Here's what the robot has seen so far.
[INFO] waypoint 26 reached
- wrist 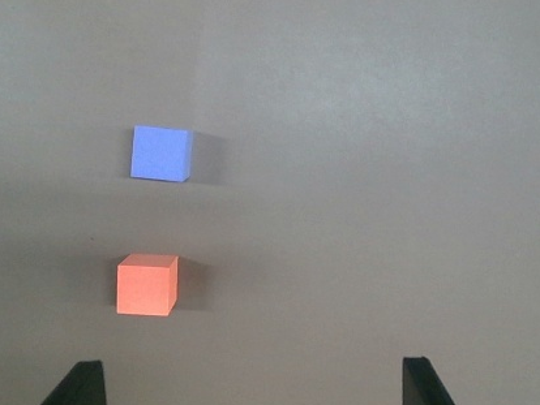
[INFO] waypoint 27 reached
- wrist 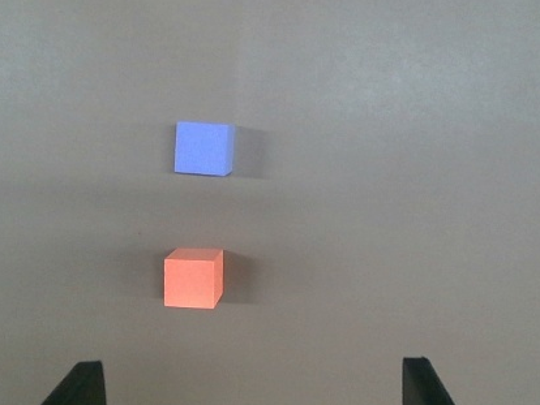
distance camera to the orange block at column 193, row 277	0.62 m.
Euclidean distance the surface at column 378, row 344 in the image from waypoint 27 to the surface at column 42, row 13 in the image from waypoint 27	0.62 m.
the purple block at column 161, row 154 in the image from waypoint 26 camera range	0.59 m.
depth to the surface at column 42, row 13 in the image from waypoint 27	0.65 m.
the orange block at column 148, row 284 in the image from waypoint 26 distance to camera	0.61 m.
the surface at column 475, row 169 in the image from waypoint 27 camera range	0.63 m.
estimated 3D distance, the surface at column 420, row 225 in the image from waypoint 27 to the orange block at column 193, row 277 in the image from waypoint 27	0.29 m.
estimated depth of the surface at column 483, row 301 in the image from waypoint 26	0.68 m.
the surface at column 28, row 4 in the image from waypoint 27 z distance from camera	0.65 m.
